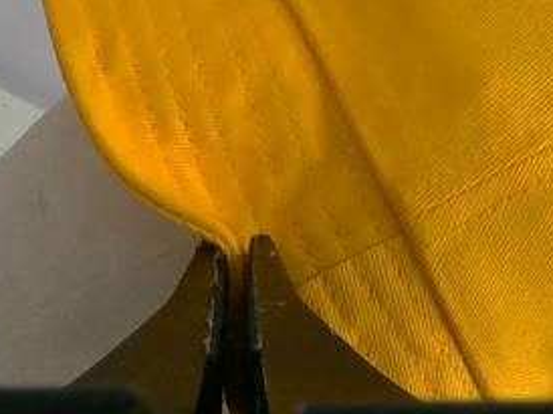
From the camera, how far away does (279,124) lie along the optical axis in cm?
16.1

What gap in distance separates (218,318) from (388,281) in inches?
2.06

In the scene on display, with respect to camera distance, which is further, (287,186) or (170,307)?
(287,186)

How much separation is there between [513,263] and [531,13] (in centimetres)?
5.9

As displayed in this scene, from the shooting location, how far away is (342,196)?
157 millimetres

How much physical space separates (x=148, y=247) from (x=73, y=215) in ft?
0.075

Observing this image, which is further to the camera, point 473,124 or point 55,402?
point 473,124

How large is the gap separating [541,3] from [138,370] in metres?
0.135

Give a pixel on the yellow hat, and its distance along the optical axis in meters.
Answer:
(481,97), 0.167 meters

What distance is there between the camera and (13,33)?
2.348ft

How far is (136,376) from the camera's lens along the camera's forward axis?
0.086 metres

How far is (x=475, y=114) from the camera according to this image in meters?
0.165

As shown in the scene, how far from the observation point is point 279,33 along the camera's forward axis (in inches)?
6.72

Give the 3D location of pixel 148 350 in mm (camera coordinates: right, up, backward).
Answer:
(-15, -17, -94)

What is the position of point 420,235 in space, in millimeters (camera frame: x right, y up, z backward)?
(28, -5, -154)

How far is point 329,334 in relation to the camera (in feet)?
0.330

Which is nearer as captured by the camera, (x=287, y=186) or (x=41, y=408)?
(x=41, y=408)

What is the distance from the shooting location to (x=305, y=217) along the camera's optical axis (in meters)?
0.155
